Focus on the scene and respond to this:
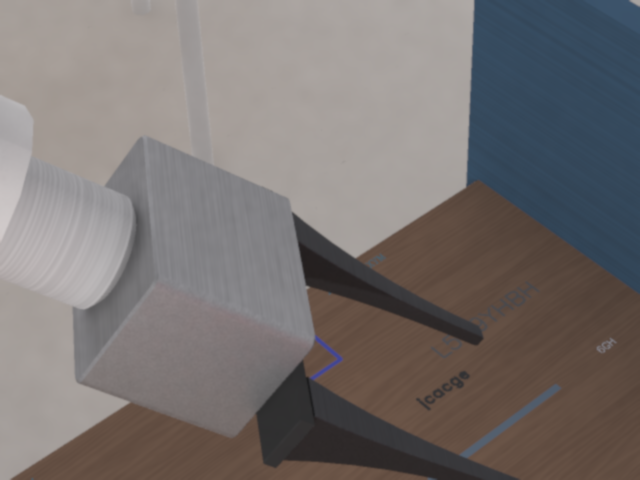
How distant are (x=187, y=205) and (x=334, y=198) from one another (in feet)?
5.436

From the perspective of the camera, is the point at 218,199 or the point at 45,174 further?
the point at 218,199

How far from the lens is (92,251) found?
0.557 meters

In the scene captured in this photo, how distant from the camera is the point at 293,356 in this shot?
57.0cm

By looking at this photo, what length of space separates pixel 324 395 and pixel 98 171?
1.741m

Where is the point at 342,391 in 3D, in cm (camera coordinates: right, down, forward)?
(1.4, 9.5, 105.6)

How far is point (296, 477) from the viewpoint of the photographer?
1.009 meters

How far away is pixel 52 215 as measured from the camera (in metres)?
0.550

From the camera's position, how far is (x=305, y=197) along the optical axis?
2238 mm

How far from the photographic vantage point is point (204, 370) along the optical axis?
1.865 ft

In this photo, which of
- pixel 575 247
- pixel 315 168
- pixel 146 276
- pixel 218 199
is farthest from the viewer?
pixel 315 168

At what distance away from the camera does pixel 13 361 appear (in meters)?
2.047

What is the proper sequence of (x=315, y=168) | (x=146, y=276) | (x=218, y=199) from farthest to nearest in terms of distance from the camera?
(x=315, y=168) → (x=218, y=199) → (x=146, y=276)

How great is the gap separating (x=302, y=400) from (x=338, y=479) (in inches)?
17.70

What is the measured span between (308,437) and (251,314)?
4.8cm

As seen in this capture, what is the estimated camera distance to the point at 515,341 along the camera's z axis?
3.548 feet

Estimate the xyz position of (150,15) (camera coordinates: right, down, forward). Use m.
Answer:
(-0.254, -0.336, 2.531)

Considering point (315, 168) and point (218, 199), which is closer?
point (218, 199)

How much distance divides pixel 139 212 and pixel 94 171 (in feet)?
5.685

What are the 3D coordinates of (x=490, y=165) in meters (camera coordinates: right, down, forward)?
(0.118, -0.052, 1.170)

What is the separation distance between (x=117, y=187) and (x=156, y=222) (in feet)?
0.144

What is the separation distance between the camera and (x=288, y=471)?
3.323ft
